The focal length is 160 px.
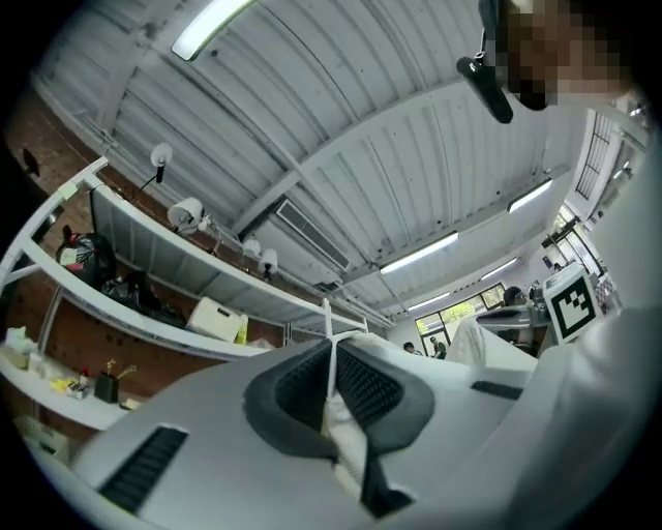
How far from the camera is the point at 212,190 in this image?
4.361 feet

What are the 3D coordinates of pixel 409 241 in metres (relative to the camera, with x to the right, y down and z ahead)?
(1.235, -0.357, 2.310)

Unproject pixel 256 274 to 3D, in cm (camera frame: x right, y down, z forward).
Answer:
(-86.1, 12.2, 168.9)

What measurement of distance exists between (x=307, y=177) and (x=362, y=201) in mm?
744

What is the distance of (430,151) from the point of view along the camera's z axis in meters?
1.233

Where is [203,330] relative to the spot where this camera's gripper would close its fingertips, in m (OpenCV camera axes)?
(-0.594, 0.252, 0.457)

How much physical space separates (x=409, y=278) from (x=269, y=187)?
3.204 meters

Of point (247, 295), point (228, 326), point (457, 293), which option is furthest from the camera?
point (457, 293)

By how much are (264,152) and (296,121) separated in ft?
1.285

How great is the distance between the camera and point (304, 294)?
7.661 feet

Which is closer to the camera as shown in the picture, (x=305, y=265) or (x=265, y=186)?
(x=265, y=186)

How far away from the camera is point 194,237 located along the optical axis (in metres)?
1.217

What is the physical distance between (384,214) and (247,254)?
161.1 cm

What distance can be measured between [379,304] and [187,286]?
417.1cm

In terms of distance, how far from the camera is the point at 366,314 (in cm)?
370.1

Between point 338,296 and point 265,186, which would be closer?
point 265,186

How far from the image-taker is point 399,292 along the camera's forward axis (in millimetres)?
3824

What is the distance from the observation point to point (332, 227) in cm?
196.7

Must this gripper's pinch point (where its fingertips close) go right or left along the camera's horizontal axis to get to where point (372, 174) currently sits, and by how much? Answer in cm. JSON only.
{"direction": "right", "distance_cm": 42.0}

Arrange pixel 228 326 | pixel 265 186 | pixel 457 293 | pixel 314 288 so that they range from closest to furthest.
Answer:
1. pixel 228 326
2. pixel 265 186
3. pixel 314 288
4. pixel 457 293

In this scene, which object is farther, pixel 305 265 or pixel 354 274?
pixel 354 274

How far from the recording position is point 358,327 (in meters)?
2.050

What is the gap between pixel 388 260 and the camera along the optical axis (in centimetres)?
249.9

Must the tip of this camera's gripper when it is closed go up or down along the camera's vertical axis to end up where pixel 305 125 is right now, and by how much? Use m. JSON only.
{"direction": "up", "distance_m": 1.198}

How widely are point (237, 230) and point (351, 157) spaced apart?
4.582 feet

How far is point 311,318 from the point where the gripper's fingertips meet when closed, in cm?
160.3

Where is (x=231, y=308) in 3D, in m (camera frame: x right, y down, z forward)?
(-0.905, 0.407, 1.248)
